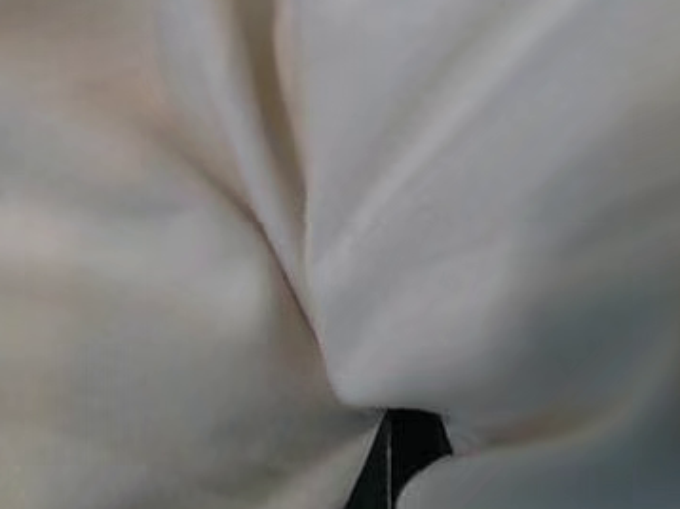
Input: depth from camera for the surface at (283, 97)
Use millimetres. A rough figure will do.
Output: 82 millimetres
Input: How far into the scene is the surface at (38, 76), counting from the camera (millimetres)? A rough figure will do.
Output: 87 millimetres
Input: I'd like to know the distance between the surface at (373, 76) and the surface at (350, 399). Use millimetres. A rough figure will do.
Output: 32 millimetres
